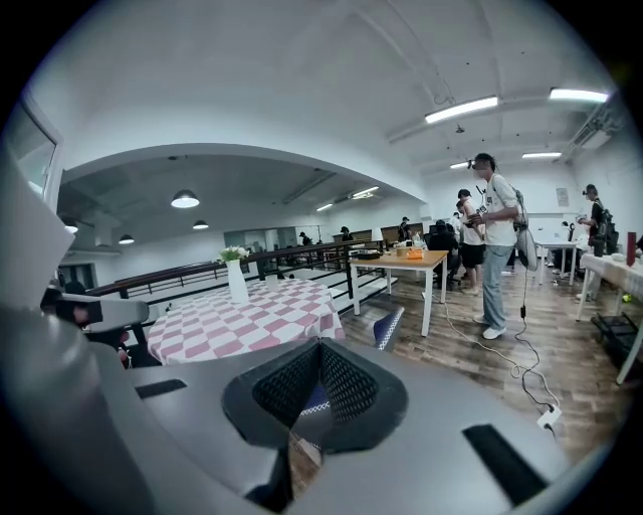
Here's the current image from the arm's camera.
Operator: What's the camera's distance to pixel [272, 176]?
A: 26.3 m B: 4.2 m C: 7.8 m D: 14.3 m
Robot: B
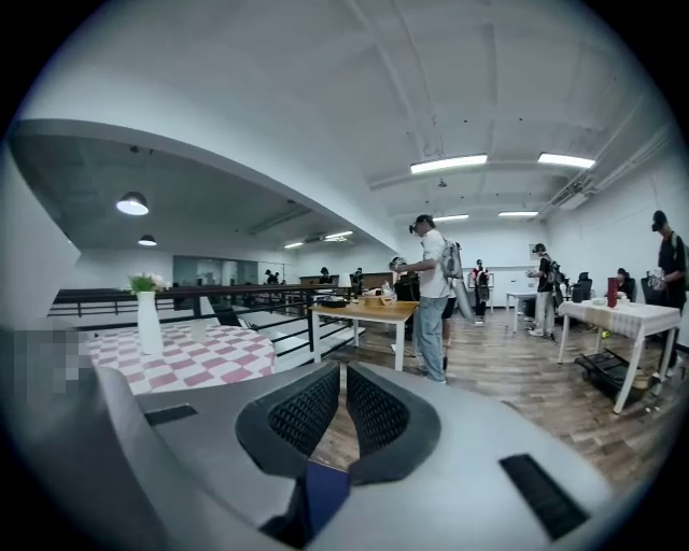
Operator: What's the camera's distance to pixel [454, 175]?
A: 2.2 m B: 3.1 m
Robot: B
